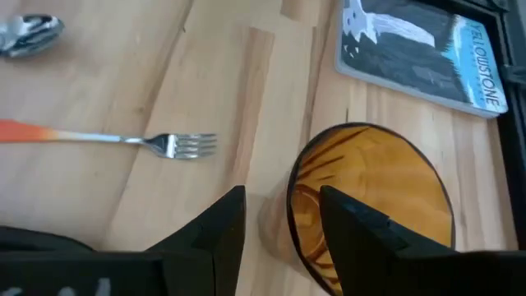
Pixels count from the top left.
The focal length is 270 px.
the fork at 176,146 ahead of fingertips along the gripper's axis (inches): 4.6
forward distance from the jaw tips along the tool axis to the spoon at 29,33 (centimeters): 14.2
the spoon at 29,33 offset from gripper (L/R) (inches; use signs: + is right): -8.0
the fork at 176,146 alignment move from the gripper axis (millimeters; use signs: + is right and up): (-84, -22)
